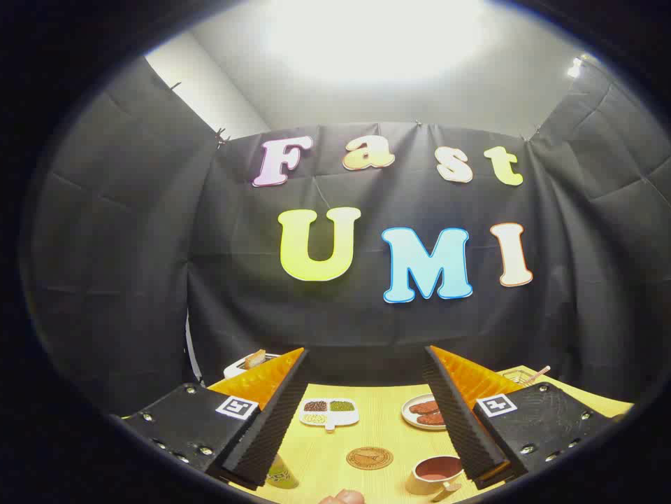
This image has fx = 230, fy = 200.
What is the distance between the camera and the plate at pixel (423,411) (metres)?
I'd estimate 0.415 metres.
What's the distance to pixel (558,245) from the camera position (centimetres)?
66.5 centimetres, roughly.
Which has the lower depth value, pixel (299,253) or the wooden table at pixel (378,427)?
The wooden table at pixel (378,427) is nearer.
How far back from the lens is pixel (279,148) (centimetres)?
Somewhere near 105.5 centimetres.
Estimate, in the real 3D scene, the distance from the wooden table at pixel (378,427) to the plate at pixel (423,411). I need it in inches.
approx 5.0 inches
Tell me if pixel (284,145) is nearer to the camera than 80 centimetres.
no
